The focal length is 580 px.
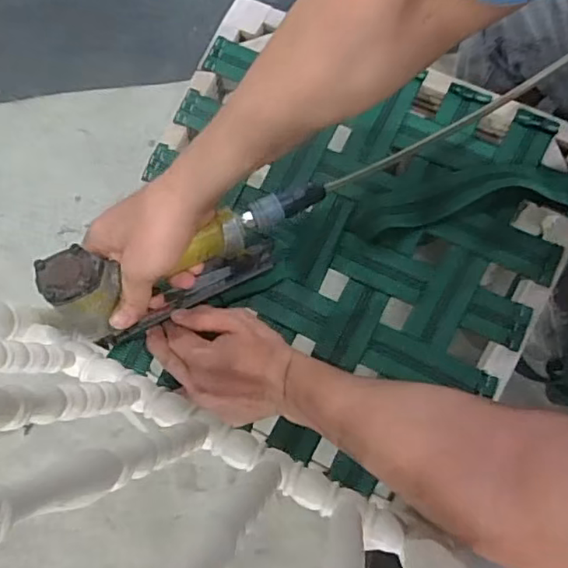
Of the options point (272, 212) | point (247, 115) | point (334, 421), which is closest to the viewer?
point (247, 115)

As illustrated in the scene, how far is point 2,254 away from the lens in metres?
1.074

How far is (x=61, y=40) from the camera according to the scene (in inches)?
49.09

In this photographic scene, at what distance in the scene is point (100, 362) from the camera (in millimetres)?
473

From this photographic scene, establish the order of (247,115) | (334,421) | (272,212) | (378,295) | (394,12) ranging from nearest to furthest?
(394,12)
(247,115)
(334,421)
(272,212)
(378,295)

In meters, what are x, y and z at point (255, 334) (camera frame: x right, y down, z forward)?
(-0.026, 0.046, 0.524)

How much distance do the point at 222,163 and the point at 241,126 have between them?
0.031m

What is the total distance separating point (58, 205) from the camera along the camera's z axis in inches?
43.35

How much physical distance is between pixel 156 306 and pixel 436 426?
0.937 feet

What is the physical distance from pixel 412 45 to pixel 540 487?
11.29 inches

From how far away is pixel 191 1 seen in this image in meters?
1.257

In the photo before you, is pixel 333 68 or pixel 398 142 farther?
pixel 398 142

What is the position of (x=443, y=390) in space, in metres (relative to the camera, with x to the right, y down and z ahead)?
(0.118, 0.078, 0.425)

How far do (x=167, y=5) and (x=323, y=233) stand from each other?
2.978 ft

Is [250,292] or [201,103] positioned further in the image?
[201,103]

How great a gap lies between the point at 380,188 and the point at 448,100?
134 millimetres

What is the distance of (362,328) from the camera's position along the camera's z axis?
22.51 inches

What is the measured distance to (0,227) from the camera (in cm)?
108.8

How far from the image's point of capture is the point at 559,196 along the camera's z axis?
584mm

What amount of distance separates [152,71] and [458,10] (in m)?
0.994

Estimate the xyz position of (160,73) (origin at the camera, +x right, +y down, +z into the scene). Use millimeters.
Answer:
(-265, -453, 1242)

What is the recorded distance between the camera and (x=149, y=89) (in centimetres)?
116.6

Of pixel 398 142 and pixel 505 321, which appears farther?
pixel 398 142
